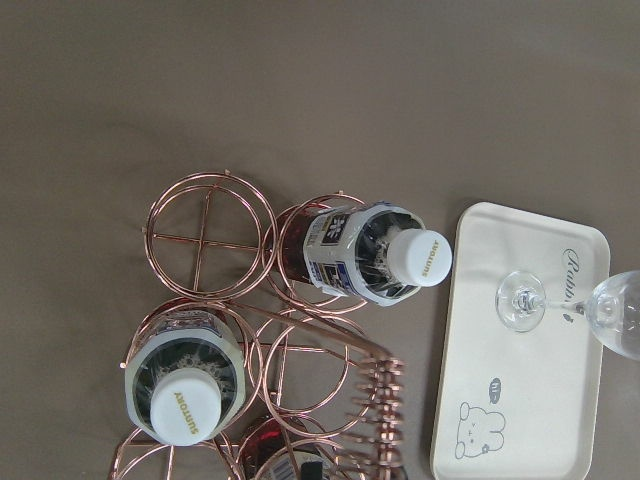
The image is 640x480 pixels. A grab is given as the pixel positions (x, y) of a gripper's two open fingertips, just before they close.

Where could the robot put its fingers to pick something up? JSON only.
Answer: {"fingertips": [[191, 311], [214, 476]]}

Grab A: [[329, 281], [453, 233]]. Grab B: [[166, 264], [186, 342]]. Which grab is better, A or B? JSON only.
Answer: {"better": "A", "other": "off_balance"}

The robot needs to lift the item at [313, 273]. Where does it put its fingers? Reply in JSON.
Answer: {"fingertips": [[372, 200], [408, 315]]}

